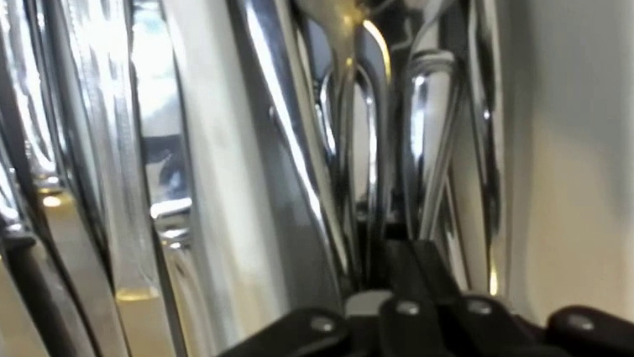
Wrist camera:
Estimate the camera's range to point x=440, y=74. 17.0 centimeters
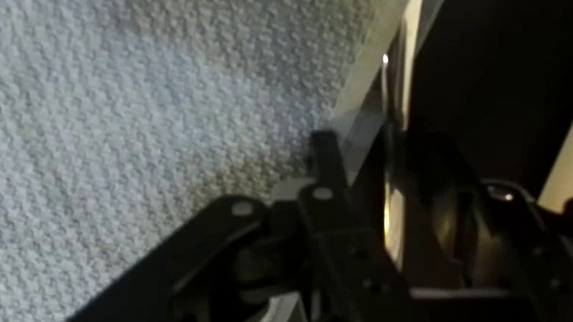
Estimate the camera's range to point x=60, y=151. 16.2 centimeters
